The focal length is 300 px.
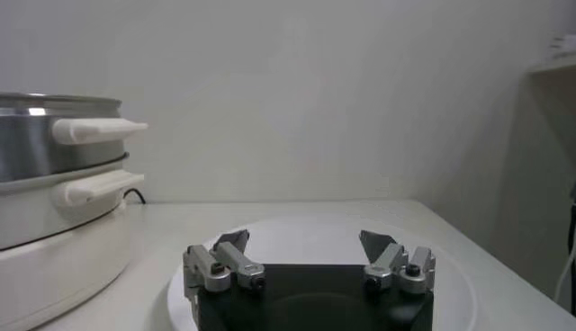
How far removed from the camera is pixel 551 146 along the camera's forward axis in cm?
63.0

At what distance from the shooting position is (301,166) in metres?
0.651

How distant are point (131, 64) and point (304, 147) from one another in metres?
0.414

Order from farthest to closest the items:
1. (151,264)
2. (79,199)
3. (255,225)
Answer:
(255,225), (151,264), (79,199)

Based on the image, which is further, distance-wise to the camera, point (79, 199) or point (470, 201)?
point (470, 201)

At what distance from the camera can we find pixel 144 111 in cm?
64.8

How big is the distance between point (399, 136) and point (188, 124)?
45.6 centimetres

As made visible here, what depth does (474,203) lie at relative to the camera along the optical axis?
65.8 cm

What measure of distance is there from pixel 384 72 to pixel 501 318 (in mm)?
470

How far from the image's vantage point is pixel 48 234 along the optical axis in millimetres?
279

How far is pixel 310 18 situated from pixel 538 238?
70.8cm

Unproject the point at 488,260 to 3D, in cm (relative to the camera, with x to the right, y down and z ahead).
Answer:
(26.3, 12.5, 39.0)

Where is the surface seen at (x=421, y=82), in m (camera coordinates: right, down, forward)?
(0.270, -0.175, 0.608)

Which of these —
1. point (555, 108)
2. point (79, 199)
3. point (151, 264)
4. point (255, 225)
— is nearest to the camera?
point (79, 199)

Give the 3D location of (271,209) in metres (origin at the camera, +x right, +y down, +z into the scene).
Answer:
(-0.042, 0.089, 0.621)

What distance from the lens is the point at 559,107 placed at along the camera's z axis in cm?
61.3

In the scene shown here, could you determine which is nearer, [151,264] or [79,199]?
[79,199]

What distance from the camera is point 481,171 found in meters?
0.644

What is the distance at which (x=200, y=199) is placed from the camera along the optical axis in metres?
0.672

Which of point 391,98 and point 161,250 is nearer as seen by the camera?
point 161,250

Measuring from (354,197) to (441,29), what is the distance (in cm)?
38.7

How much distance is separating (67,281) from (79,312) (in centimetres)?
4.3

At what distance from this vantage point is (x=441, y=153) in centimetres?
63.8
